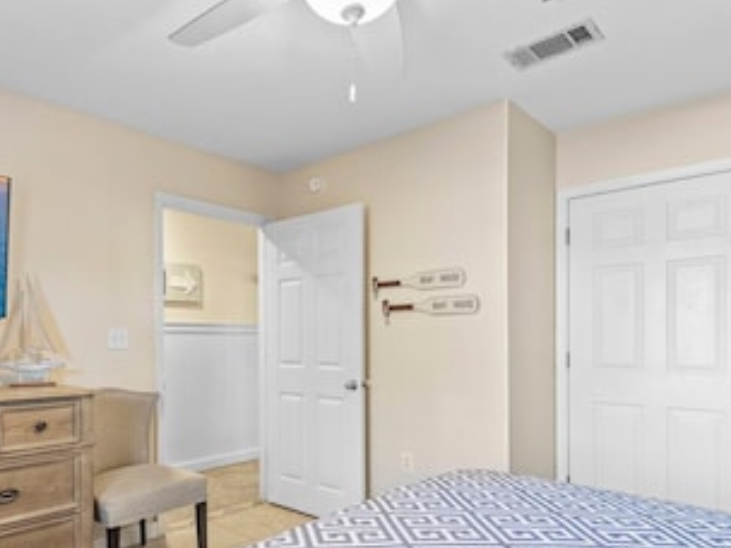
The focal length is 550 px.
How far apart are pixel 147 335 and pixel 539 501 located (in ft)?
7.70

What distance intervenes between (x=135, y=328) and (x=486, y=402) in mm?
1997

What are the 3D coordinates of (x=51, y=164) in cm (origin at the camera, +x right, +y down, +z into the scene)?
(-163, -55, 275)

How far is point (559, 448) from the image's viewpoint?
3.38 metres

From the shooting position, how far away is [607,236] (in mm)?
3389

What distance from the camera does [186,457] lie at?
4.49 metres

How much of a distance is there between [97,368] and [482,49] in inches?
96.0

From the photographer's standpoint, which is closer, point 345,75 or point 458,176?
point 345,75

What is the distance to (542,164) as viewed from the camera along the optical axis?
11.3 feet

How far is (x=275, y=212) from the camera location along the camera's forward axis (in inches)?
159

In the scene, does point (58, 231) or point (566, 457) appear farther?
point (566, 457)

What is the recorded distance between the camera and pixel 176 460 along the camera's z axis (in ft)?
14.3

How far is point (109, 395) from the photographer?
8.78ft

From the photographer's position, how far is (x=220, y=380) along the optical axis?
493 cm

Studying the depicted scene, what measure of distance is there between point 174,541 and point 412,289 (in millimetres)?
2028

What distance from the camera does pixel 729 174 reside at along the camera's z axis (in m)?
3.10

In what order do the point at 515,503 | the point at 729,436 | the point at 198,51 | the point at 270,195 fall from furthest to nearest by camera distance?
the point at 270,195 → the point at 729,436 → the point at 198,51 → the point at 515,503

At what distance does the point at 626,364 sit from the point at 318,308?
5.99ft

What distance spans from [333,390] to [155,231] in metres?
1.47

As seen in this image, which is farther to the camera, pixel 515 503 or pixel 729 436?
pixel 729 436

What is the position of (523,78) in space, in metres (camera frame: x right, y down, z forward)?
(0.70, -0.89, 2.86)

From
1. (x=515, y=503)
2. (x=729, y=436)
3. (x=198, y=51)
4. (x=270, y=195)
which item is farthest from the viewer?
(x=270, y=195)

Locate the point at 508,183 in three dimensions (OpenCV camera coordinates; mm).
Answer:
(701, -434, 3051)
